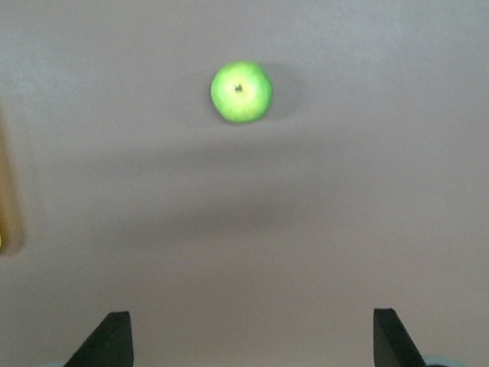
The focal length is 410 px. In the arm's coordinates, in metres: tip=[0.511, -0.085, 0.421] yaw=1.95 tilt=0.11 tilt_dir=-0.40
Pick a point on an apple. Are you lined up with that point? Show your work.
Apple: at (240, 93)
Where the gripper would land: (293, 152)
Error right in the image ≈ -0.061 m
Error up in the image ≈ 0.082 m
Image right, in the arm's axes = (cos(yaw), sin(yaw)) = (cos(1.95), sin(1.95)) = (-0.370, 0.929)
Image up, in the arm's axes = (-sin(yaw), cos(yaw)) = (-0.929, -0.370)
Move = error right × image right + error up × image up = -0.061 × (-0.370, 0.929) + 0.082 × (-0.929, -0.370) = (-0.054, -0.087) m
New position = tip + move = (0.511, -0.085) + (-0.054, -0.087) = (0.457, -0.172) m
Distance to move = √((-0.054)² + (-0.087)²) = 0.102 m
Lined up (within 0.02 m)? 0.102 ≥ 0.02, so no
